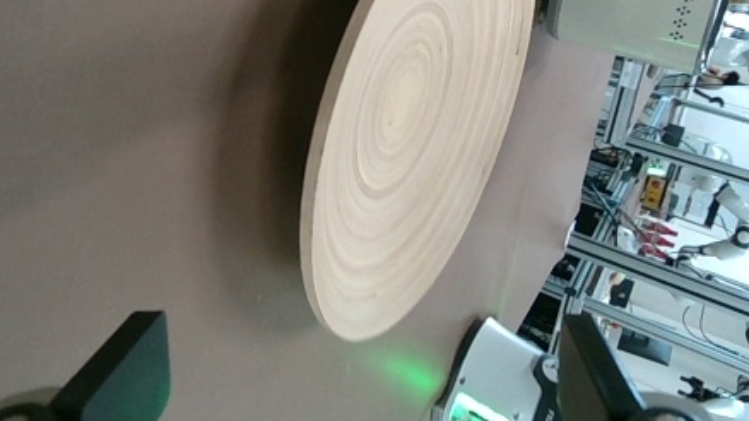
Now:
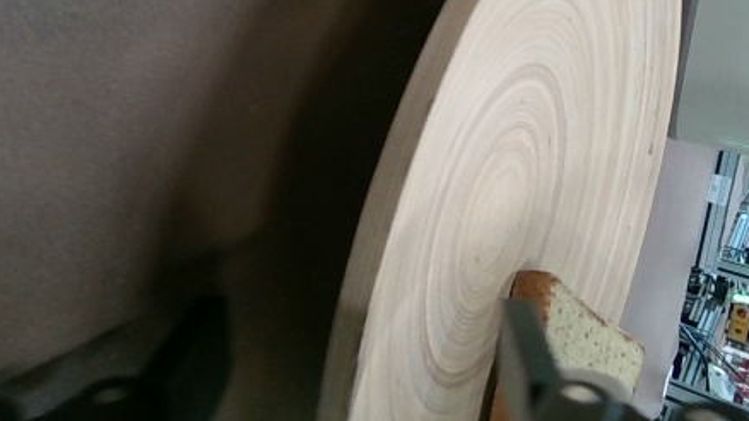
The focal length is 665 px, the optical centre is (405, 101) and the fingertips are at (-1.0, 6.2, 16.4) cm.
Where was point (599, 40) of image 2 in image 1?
out of view
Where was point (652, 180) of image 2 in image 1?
[518, 72]
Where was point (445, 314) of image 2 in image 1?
[369, 154]
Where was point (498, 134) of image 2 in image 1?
[402, 47]
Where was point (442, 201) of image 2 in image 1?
[365, 89]
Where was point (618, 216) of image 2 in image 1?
[493, 96]
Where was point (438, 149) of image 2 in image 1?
[362, 60]
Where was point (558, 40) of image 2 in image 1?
out of view
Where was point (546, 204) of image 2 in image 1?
[439, 88]
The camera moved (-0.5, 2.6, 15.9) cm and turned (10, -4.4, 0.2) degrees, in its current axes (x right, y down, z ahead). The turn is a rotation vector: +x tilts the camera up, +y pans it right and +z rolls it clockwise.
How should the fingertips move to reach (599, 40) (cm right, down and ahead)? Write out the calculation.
Match in image 1: out of view, so can't triangulate
Depth by eye ≈ 30.7 cm
Right of the camera = (x - centre x) * depth / focal length = (599 - 405) * 30.7 / 665 = 9.0 cm
Down from the camera = (y - centre y) * depth / focal length = (40 - 101) * 30.7 / 665 = -2.8 cm
From the fingertips = (right, down, depth) - fingertips = (9.0, -2.8, 30.7) - (-1.0, 6.2, 16.4) = (10.0, -9.0, 14.3) cm
Is that point where the fingertips would close? no
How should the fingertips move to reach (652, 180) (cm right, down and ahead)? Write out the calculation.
Match in image 1: (518, 72)
Lens distortion: small
Without the rotation = (518, 72) rotated by (-10, 4.4, -0.2) degrees = (573, 189)
Parallax in x = 573 - 652 = -79 px
Pixels from centre = 573 - 405 = 168 px
Depth = (focal length * move right - pixels from centre * move ahead) / parallax = (665 * (-0.5) - 168 * 15.9) / (-79) = (-332.5 - 2671.2) / (-79) = -3003.7 / (-79) = 38.0 cm
Right of the camera = (x - centre x) * depth / focal length = (652 - 405) * 38.0 / 665 = 14.1 cm
Down from the camera = (y - centre y) * depth / focal length = (180 - 101) * 38.0 / 665 = 4.5 cm
From the fingertips = (right, down, depth) - fingertips = (14.1, 4.5, 38.0) - (-1.0, 6.2, 16.4) = (15.1, -1.7, 21.6) cm
Is that point where the fingertips would close? no
